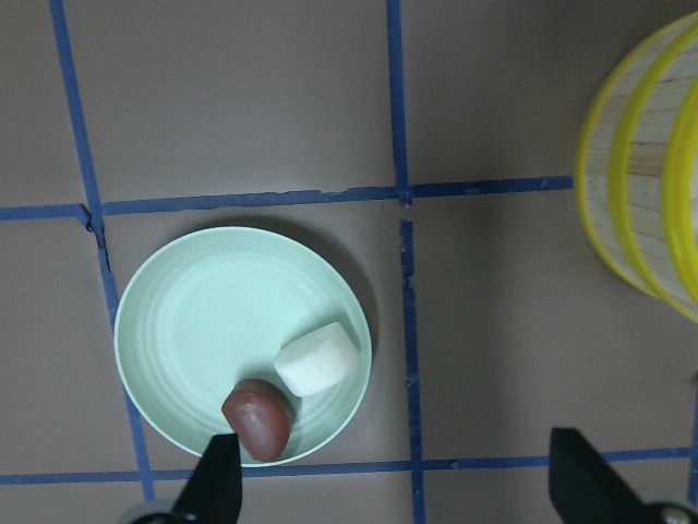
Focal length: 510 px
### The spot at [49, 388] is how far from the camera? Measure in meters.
0.431 meters

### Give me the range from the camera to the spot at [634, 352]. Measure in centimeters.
41.5 centimeters

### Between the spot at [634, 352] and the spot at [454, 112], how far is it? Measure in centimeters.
24.5 centimeters

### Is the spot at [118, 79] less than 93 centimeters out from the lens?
yes

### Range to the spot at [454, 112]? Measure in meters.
0.373 meters

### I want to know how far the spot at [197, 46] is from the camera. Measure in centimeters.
36.5 centimeters

